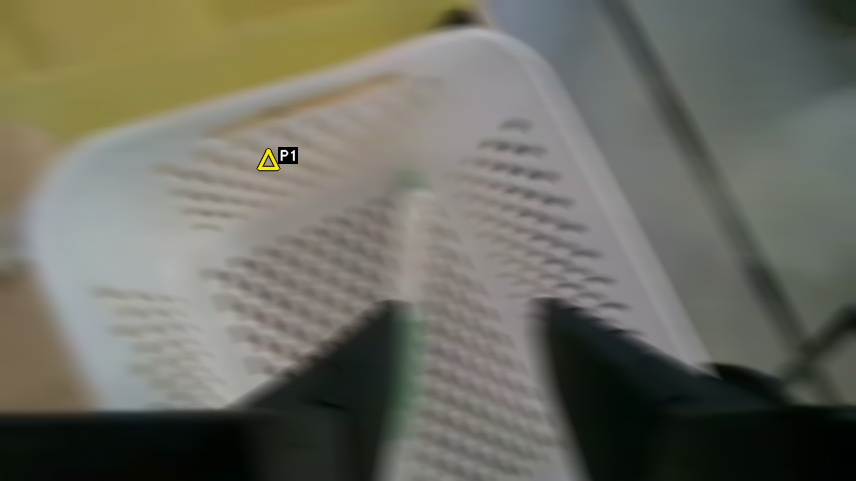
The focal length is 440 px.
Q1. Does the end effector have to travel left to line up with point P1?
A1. Yes.

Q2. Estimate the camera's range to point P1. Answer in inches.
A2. ~5.6 inches.

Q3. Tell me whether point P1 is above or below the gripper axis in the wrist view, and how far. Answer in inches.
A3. 1.2 inches up.

